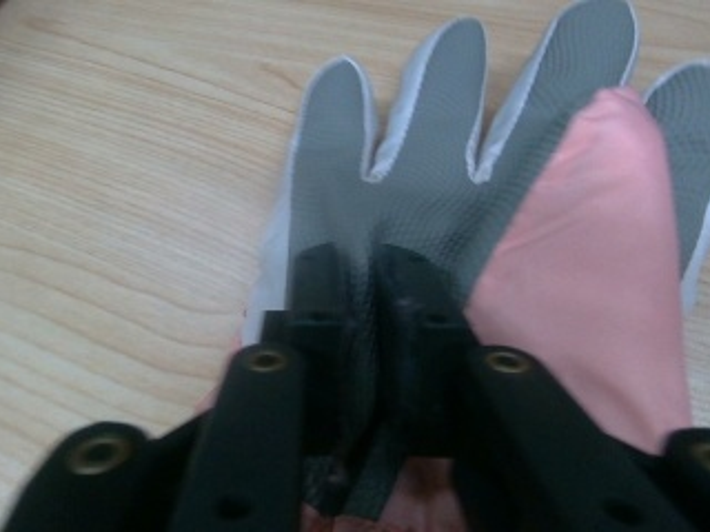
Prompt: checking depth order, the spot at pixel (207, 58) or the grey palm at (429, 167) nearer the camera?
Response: grey palm at (429, 167)

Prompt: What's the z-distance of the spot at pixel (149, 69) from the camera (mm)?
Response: 183

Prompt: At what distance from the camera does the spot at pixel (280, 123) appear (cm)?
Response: 16.9

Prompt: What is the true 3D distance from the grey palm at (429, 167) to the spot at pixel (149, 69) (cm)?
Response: 12.5

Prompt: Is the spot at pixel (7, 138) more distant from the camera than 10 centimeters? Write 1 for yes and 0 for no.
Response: 1

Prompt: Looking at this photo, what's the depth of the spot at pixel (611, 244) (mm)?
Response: 92

